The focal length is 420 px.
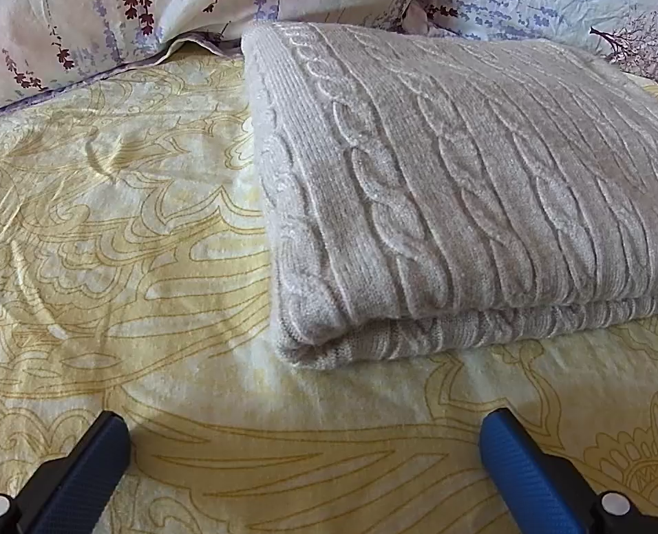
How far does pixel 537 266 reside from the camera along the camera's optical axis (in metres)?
0.11

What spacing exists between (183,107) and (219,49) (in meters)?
0.10

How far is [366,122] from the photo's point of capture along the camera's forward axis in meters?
0.13

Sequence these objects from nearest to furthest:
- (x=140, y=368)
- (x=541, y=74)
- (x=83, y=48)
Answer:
(x=140, y=368)
(x=541, y=74)
(x=83, y=48)

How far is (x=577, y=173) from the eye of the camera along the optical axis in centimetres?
12.4

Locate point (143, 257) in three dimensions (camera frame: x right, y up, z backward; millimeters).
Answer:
(-71, 5, -153)

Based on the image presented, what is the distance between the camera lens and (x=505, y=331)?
0.12 m

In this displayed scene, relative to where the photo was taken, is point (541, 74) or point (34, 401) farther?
point (541, 74)

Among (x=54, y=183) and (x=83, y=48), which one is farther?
(x=83, y=48)

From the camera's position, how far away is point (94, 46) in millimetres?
242

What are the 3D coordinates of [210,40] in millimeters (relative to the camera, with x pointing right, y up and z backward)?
(-89, 180, -289)

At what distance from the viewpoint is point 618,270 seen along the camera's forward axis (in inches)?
4.51

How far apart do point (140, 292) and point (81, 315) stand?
2.4 centimetres

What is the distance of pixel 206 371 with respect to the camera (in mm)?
121

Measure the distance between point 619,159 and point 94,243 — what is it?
221mm

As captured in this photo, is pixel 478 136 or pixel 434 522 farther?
pixel 478 136

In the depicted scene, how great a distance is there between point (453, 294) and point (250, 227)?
0.08m

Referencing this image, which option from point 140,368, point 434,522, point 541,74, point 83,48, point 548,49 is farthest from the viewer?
point 83,48

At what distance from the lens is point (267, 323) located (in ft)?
0.43

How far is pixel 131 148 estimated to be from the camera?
0.20m

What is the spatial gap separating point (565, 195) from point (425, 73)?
69mm

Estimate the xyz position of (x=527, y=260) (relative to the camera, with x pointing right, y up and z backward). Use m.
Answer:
(0.056, 0.003, -0.110)

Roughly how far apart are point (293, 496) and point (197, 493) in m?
0.03
